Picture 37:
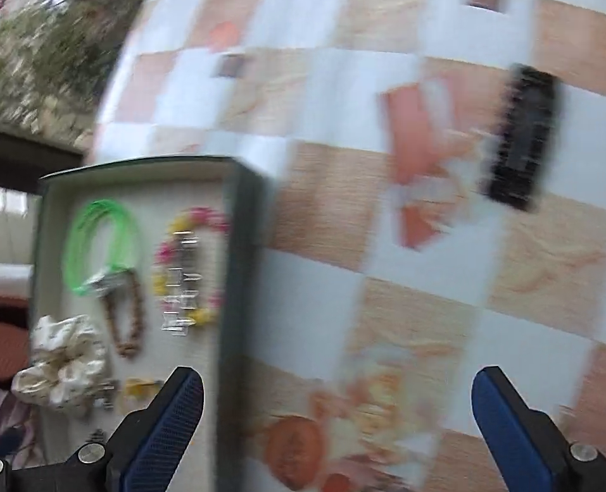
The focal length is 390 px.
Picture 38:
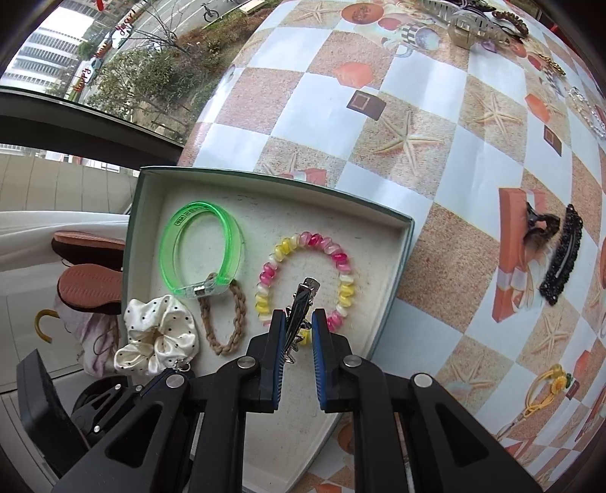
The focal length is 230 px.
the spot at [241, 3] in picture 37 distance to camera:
26 centimeters.
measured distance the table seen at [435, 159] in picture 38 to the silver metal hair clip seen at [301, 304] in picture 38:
13 centimeters.
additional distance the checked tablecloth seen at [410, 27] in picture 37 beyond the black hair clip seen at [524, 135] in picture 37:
4 centimeters.
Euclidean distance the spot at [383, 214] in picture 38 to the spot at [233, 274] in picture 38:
11 centimeters.
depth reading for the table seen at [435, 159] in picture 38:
13 centimeters.
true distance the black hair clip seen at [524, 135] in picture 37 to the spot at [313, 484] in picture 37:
23 centimeters.
